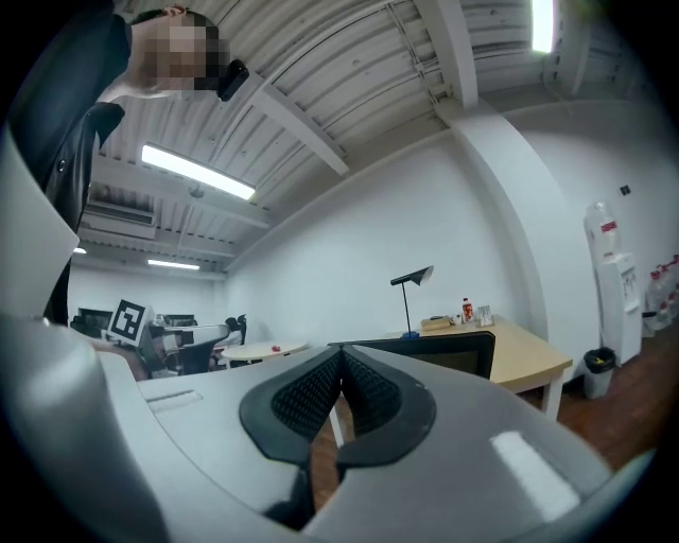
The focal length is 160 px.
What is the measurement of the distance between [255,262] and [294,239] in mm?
1357

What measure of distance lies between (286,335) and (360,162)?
2770mm

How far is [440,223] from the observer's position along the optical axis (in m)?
1.370

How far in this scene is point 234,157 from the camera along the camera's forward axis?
5.254 ft

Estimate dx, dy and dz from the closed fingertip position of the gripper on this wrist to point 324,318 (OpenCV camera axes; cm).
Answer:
(-22.6, 63.2, 192.1)

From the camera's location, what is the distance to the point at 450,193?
1.325 meters

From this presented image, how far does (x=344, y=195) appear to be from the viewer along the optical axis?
2036 millimetres

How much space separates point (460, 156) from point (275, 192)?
8.695 ft

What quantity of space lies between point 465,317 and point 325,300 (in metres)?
1.559

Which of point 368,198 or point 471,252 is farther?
point 368,198

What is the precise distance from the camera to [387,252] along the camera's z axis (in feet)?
5.412

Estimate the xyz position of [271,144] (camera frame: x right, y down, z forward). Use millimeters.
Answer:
(-872, -1498, 1599)

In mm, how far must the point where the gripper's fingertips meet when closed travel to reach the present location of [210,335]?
238

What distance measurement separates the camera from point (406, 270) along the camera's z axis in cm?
152.1

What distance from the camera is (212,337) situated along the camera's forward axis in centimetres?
20.7

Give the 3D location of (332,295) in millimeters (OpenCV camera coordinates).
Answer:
(-117, 365, 1988)

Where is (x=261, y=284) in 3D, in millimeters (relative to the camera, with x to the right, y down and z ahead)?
(-1594, 366, 2971)

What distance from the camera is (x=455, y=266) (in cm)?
127.2

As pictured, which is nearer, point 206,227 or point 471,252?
point 471,252

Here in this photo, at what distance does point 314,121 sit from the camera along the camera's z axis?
4.722 feet

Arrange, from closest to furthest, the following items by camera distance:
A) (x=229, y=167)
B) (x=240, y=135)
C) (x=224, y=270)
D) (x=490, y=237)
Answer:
(x=490, y=237) < (x=240, y=135) < (x=229, y=167) < (x=224, y=270)

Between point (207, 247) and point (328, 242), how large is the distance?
10.491 feet

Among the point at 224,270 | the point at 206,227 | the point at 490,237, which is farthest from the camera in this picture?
the point at 224,270

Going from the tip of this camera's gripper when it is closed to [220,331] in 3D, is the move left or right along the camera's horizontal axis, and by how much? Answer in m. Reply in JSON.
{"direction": "left", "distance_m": 0.195}

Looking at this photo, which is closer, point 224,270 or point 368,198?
point 368,198

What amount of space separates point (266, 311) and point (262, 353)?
1.576m

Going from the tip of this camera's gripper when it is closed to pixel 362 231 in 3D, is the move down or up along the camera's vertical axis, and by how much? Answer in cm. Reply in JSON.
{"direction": "up", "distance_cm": 45.8}
